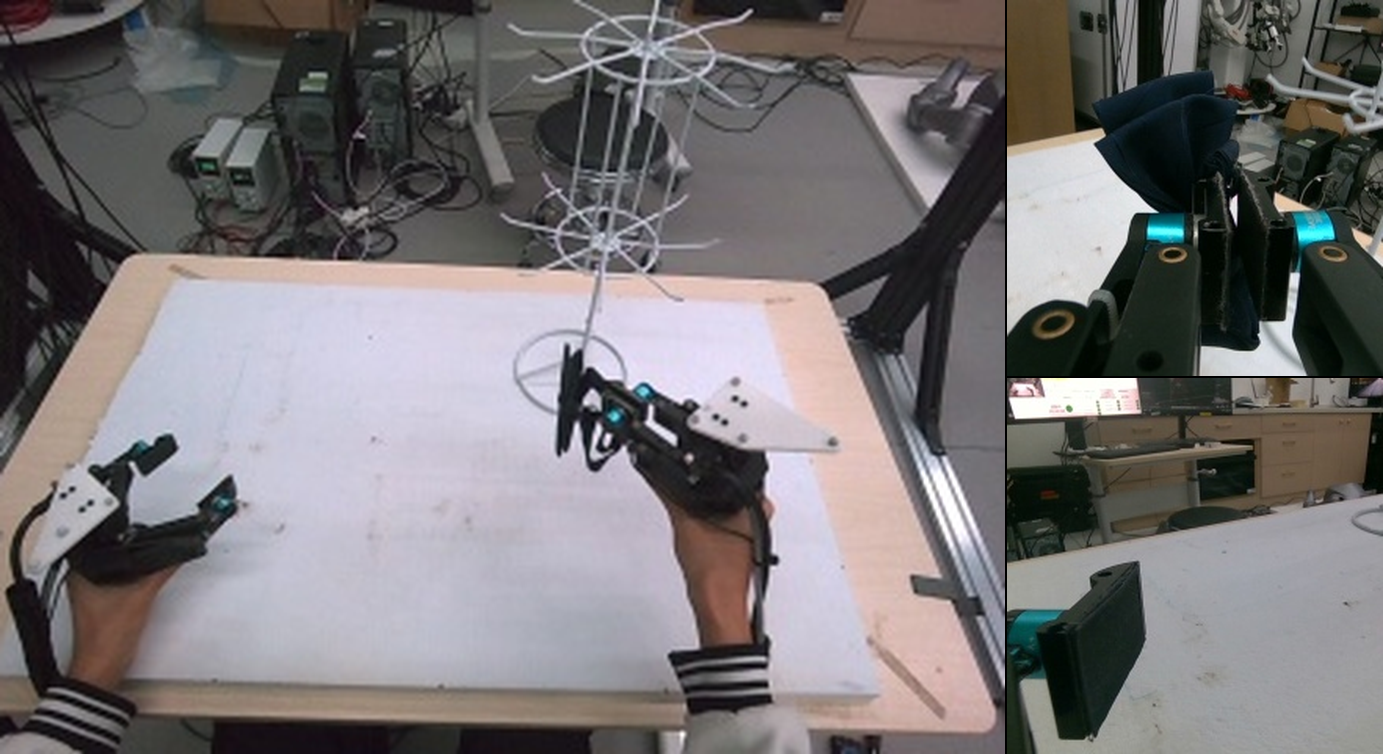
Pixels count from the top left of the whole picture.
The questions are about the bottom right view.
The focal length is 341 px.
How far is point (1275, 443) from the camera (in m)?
2.362
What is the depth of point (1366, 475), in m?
2.865
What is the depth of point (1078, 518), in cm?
227.7
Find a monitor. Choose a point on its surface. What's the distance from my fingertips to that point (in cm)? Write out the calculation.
Where the fingertips would meet: at (1269, 585), depth ≈ 11.2 cm
Monitor: at (1073, 396), depth ≈ 142.6 cm
Ahead = object depth - fingertip depth = 142.6 - 11.2 = 131.4 cm
Right of the fingertips ≈ -70.4 cm
Down from the fingertips ≈ -72.2 cm
Total distance = sqrt(ahead^2 + right^2 + down^2) = sqrt(131.4^2 + (-70.4)^2 + (-72.2)^2) = 165.6 cm
